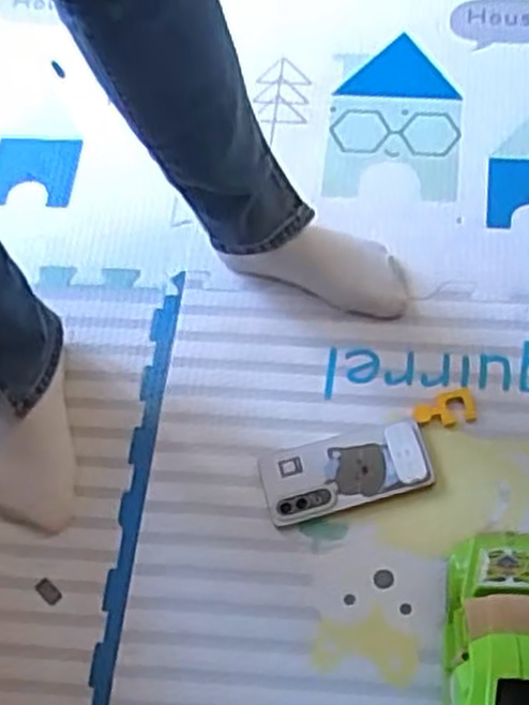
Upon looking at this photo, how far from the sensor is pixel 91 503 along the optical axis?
2.714ft

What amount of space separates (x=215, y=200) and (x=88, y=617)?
406 millimetres

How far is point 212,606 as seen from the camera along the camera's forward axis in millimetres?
765

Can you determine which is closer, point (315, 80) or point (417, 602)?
point (417, 602)

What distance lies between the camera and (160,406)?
2.864ft

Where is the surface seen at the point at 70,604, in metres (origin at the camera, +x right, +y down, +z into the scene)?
(-0.182, 0.238, 0.786)

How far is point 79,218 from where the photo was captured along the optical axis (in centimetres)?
101.2

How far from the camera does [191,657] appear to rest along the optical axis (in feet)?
2.45

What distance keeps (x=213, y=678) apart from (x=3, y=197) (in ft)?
1.96

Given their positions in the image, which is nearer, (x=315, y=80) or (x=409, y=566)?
(x=409, y=566)

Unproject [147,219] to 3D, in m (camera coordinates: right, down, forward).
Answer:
(-0.125, -0.140, 0.987)

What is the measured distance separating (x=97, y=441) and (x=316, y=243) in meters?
0.31

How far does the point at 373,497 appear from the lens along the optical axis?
782 millimetres

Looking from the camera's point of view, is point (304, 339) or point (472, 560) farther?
point (304, 339)

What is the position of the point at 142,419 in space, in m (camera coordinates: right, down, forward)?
(-0.120, 0.071, 0.867)

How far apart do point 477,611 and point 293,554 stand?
0.21 meters

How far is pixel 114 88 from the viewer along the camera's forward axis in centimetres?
72.6

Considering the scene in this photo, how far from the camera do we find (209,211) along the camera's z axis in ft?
2.76

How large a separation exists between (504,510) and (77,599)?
0.41m

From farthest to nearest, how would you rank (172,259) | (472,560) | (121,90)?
(172,259)
(121,90)
(472,560)

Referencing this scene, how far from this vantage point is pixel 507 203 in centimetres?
92.6

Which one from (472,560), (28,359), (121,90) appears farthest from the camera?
(28,359)

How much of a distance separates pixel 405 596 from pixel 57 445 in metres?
0.37
